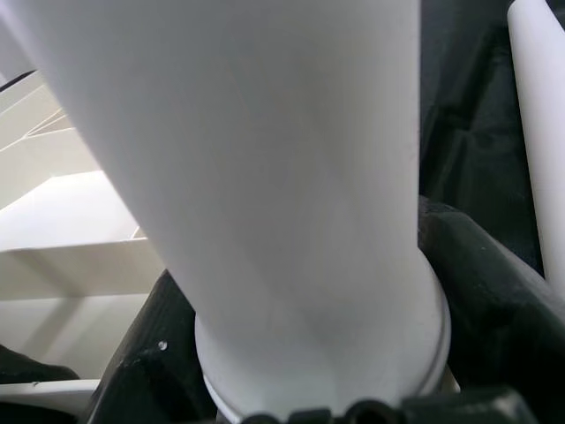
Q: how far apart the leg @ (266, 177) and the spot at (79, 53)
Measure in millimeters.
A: approx 28 millimeters
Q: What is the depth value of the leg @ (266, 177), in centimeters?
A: That's 5.1 centimeters.
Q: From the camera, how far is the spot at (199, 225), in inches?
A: That's 2.2 inches.
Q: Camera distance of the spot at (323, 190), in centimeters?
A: I'd estimate 5.3 centimeters.
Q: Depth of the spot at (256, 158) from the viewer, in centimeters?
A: About 4.9 centimeters.
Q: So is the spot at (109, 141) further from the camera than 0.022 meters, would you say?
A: Yes
